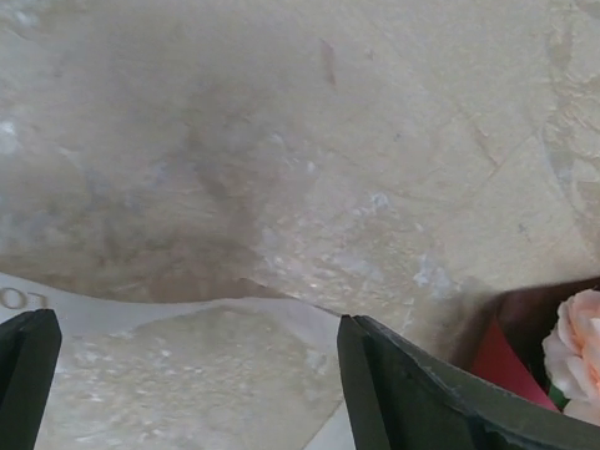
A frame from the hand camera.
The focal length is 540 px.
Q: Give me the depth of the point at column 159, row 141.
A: Its depth is about 171 mm.
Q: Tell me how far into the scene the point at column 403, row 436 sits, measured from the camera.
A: 101 mm.
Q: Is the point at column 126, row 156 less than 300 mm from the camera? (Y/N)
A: Y
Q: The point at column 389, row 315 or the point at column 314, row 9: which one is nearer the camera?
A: The point at column 314, row 9.
